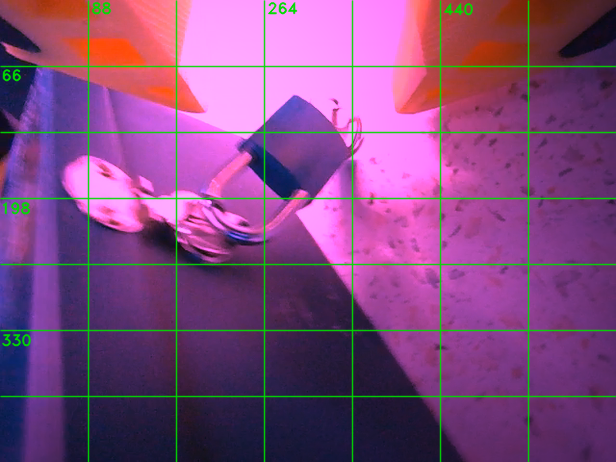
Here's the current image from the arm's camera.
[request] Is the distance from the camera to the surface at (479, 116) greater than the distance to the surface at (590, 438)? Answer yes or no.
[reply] yes
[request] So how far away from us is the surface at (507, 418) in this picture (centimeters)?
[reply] 7.2 cm
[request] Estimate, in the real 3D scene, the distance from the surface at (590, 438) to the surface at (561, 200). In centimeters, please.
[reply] 4.2 cm
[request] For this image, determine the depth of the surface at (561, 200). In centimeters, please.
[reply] 7.3 cm
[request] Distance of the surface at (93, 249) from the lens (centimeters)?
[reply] 6.3 cm
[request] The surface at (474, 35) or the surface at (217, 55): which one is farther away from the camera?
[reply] the surface at (217, 55)
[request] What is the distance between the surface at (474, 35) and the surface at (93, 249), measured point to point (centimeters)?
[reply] 7.1 cm
